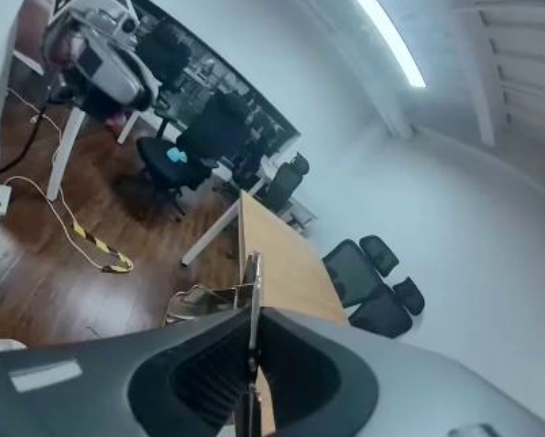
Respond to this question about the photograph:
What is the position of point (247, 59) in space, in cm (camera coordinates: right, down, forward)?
(-27.2, -183.1, 197.8)

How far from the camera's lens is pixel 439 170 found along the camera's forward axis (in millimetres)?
1504

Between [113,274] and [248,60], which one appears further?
[248,60]

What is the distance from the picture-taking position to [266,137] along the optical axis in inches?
80.82

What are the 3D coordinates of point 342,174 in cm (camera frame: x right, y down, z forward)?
(86.7, -54.5, 243.7)

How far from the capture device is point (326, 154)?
2.52 metres

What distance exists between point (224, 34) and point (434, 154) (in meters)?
2.55

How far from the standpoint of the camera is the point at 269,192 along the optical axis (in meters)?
1.73

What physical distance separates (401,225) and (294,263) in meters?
1.17

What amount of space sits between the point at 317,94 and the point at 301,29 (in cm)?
79.9

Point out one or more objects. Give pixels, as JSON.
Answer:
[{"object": "metal clip", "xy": [252, 319]}]

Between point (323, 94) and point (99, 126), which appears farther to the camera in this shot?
point (323, 94)

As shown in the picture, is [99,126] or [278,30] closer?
[99,126]

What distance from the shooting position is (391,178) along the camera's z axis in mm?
1877

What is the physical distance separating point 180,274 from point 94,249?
0.53 meters

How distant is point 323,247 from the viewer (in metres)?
2.07

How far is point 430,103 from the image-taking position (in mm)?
1603

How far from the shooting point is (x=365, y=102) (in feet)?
7.45
